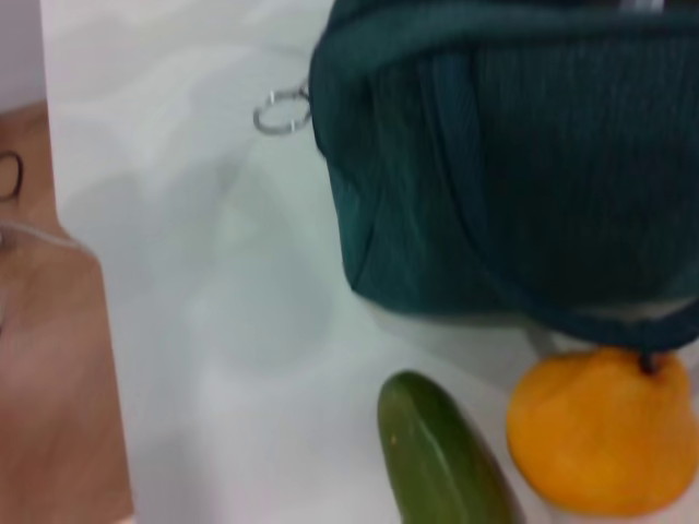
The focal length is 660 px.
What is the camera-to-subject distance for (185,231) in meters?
0.431

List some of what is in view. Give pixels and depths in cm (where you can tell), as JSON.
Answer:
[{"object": "brown floor", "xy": [55, 329], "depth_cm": 133.2}, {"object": "ring", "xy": [281, 110]}, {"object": "bag", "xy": [512, 165]}]

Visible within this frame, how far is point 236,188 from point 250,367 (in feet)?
0.462

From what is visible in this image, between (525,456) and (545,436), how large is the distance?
1.3 cm

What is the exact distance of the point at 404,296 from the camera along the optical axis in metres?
0.342

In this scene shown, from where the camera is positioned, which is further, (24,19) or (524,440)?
(24,19)

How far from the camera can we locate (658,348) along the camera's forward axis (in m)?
0.243

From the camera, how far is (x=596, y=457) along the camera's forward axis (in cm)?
24.4

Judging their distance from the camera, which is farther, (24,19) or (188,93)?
(24,19)

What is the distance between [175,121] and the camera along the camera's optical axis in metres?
0.502

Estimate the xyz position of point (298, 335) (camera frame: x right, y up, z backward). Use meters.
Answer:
(-0.033, -0.040, -0.372)

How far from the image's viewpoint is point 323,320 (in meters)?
0.377

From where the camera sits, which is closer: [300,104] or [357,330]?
[357,330]

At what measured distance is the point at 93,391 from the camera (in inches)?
48.95

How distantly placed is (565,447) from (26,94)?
5.056 ft

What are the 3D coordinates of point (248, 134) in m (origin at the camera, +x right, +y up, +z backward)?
(-0.079, 0.095, -0.484)

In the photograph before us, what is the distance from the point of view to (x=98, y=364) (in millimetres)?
1276

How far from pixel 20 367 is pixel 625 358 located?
1291mm
